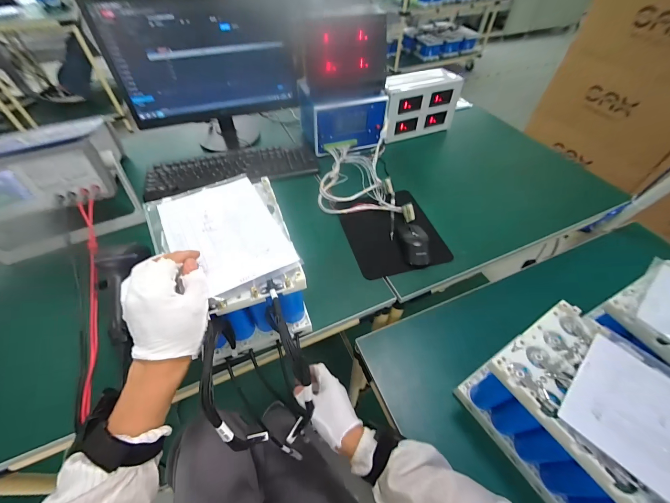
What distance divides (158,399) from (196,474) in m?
0.231

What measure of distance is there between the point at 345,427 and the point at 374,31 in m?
0.804

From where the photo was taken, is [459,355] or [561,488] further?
[459,355]

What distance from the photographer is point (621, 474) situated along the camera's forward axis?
31.2 cm

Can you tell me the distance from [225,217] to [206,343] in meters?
0.193

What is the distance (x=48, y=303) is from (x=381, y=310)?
0.786 meters

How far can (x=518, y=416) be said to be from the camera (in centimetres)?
43.0

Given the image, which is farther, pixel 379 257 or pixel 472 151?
pixel 472 151

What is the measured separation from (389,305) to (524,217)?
60.5 cm

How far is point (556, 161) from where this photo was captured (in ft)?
2.707

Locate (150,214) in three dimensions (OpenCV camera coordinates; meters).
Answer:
(-0.280, -0.056, 0.437)

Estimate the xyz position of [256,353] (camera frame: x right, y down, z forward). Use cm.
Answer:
(-12.7, 16.6, 46.9)

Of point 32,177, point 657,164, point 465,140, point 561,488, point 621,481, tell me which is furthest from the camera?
point 657,164

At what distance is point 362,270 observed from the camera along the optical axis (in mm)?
590

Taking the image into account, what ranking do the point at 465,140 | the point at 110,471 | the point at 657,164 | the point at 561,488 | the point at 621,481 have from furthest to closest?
1. the point at 657,164
2. the point at 465,140
3. the point at 561,488
4. the point at 621,481
5. the point at 110,471

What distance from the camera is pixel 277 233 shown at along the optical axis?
0.421 metres

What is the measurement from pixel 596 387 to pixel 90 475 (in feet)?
1.834

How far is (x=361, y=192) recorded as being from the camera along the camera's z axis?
731 millimetres

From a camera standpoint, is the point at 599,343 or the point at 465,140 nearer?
the point at 599,343

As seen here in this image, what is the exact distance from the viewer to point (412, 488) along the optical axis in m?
0.358

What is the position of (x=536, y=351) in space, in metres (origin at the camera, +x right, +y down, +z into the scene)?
(0.284, 0.141, 0.406)

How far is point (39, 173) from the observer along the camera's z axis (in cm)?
50.5

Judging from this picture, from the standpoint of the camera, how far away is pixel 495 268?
1.068m
